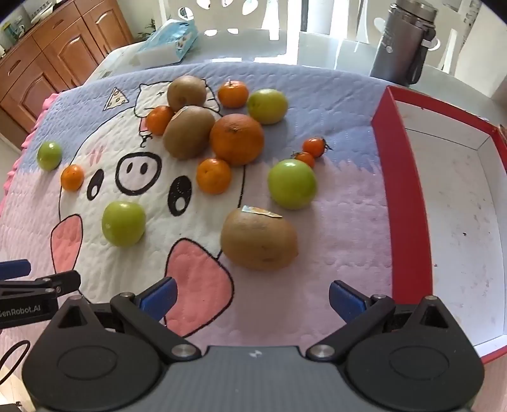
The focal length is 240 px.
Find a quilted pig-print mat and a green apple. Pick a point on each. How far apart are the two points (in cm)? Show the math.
Quilted pig-print mat: at (333, 238), depth ≈ 22.2 cm
Green apple: at (292, 184), depth ≈ 20.8 cm
Difference in the image plane ≈ 6.5 cm
Depth difference = 22.2 − 20.8 = 1.4 cm
Total distance = √(difference in the image plane² + depth difference²) = √(6.5² + 1.4²) = 6.6 cm
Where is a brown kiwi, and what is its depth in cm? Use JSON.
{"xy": [259, 238], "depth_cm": 18.2}
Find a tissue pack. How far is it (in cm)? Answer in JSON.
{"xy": [171, 38], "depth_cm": 33.5}
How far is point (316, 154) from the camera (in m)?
0.24
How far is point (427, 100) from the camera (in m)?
0.20
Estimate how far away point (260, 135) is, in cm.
23.1
